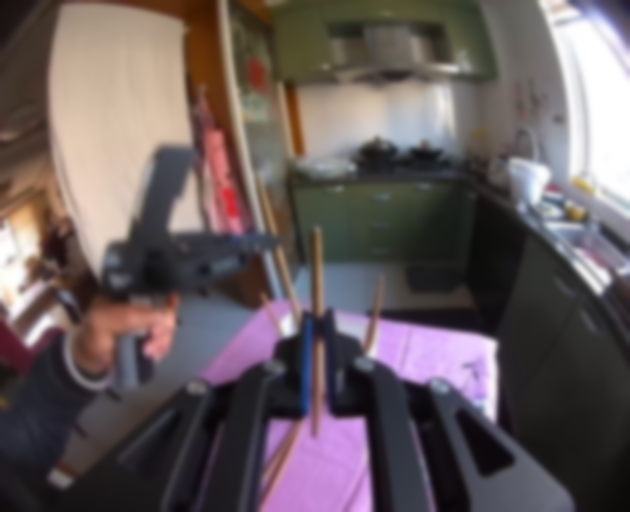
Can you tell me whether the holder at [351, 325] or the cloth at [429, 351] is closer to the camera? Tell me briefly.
The holder.
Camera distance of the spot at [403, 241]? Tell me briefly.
Approximately 1.795 m.
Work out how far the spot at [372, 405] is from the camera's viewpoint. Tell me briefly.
About 0.062 m from the camera.
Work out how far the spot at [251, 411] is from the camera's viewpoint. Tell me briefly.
0.059 m or so.
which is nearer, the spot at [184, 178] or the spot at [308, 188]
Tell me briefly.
The spot at [184, 178] sits closer.
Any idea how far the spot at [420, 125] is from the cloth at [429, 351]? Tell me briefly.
It comes to 2.019 m.
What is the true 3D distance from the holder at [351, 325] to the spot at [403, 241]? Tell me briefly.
That's roughly 1.608 m.
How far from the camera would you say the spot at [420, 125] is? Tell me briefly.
It's 1.742 m away.
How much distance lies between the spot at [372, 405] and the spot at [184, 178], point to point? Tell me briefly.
0.166 m or so.
